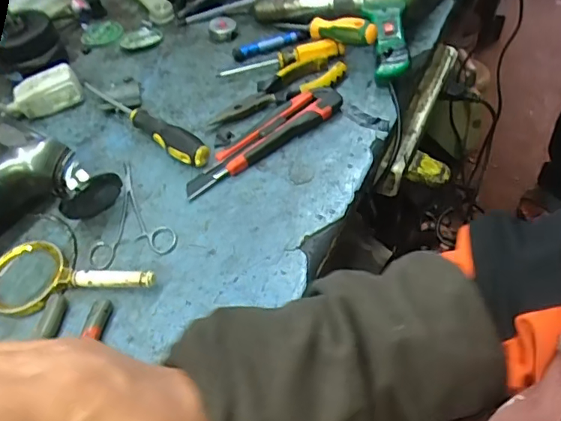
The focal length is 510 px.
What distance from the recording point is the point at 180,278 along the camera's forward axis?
42.6 cm

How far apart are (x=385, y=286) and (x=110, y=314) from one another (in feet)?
0.744

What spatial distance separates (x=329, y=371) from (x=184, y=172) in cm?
29.4

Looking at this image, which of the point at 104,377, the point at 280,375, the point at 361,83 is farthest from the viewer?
the point at 361,83

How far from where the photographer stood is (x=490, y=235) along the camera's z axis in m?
0.341

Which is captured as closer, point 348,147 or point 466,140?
point 348,147

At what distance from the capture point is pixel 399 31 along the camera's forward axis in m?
0.554

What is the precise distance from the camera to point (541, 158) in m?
1.463

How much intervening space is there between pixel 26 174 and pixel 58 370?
28.8 centimetres

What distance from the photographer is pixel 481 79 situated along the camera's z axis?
1.422 m

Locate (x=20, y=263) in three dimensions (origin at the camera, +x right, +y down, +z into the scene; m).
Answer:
(-0.226, 0.046, 0.443)

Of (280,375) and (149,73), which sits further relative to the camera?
(149,73)

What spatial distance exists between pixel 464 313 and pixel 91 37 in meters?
0.589

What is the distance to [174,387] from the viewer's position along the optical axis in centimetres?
24.7

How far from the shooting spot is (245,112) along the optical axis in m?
0.533

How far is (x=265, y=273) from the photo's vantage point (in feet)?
1.366

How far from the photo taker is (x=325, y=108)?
51.2 cm

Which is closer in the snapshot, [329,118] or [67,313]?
[67,313]

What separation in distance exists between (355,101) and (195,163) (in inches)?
7.32

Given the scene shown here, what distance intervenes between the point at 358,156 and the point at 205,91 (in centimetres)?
20.1

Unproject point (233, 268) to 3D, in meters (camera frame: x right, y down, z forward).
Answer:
(-0.039, 0.049, 0.426)

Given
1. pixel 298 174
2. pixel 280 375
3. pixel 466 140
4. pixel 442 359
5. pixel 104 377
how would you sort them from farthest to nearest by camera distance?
pixel 466 140 > pixel 298 174 > pixel 442 359 > pixel 280 375 > pixel 104 377

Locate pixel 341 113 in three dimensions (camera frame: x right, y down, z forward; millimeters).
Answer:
(64, -102, 531)
